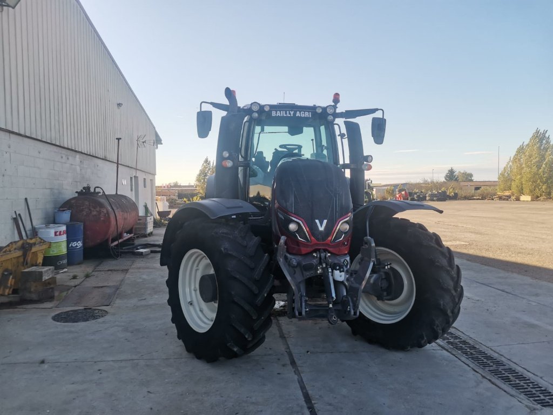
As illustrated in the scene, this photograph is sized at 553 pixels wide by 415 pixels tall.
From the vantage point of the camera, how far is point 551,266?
873cm

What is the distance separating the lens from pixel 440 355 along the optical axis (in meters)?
4.07

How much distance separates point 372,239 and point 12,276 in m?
5.09

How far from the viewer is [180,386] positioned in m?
3.38

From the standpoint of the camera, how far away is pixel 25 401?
309 centimetres

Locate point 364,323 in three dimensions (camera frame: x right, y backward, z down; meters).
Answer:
(0.90, -4.31, 1.20)

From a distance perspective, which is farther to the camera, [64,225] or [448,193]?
[448,193]

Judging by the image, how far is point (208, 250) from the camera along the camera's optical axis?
375cm

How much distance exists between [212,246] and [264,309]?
0.71m

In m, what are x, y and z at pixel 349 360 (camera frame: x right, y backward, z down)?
(0.69, -3.93, 1.43)

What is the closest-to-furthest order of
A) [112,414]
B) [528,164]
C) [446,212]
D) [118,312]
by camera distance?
[112,414] < [118,312] < [446,212] < [528,164]

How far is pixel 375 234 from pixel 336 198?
0.62m

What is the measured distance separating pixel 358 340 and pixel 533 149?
195 ft

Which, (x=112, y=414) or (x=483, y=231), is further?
(x=483, y=231)

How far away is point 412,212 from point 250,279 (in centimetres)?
2868

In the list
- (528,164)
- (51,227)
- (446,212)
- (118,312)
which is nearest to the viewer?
(118,312)

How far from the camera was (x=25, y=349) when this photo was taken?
4090 mm

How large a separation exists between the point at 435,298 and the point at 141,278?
5472mm

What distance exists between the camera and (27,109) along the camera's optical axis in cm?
823

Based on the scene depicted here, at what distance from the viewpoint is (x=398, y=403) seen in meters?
3.13

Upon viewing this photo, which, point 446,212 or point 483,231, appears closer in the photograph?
point 483,231

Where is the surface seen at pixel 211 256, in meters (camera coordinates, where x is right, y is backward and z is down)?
(-0.57, -3.70, 0.44)

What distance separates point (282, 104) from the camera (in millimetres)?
5273
